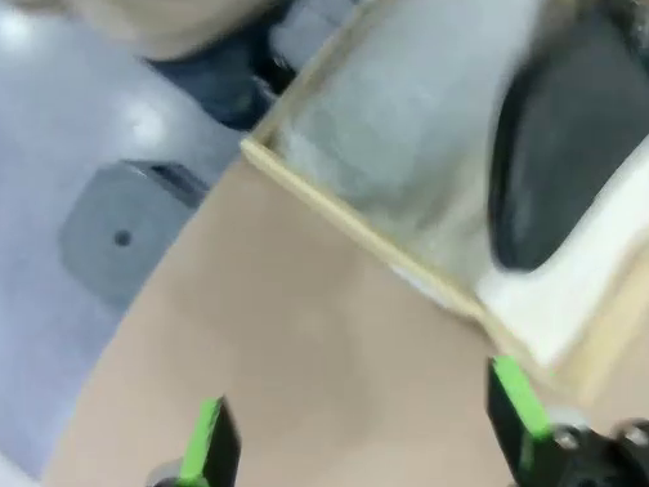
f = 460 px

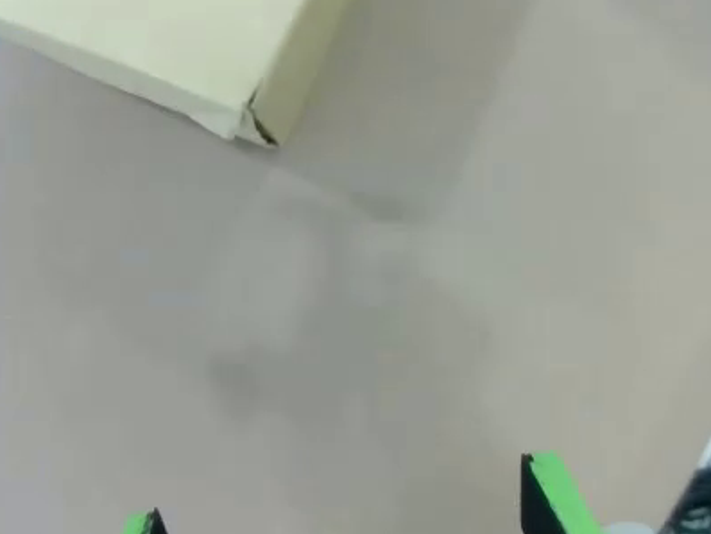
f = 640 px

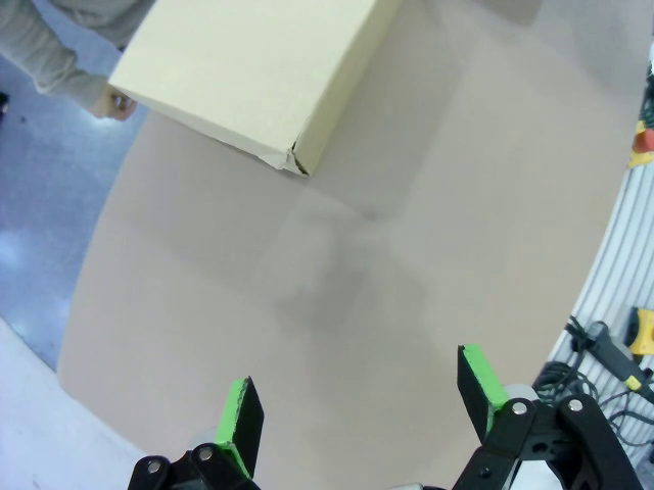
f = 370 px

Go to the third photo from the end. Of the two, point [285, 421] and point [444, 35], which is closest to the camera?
I'd say point [444, 35].
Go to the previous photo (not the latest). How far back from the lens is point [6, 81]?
The depth is 41.2 centimetres.
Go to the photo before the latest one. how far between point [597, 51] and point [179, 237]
Best guess: 30.9 centimetres.
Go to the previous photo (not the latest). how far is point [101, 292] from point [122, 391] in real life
Best guess: 6.9 centimetres.
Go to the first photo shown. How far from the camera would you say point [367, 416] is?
Maybe 43.6 centimetres.
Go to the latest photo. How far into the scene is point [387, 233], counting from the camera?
About 40.7 centimetres.
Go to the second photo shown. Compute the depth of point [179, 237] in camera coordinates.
Roughly 41.3 centimetres from the viewpoint.
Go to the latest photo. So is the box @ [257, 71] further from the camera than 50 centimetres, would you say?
no
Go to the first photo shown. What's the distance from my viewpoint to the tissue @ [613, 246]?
It's 39.7 centimetres away.
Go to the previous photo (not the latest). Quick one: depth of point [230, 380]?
Point [230, 380] sits about 41.5 centimetres away.
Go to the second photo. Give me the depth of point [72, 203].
About 41.3 centimetres.
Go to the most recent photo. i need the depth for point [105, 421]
44.8 centimetres.
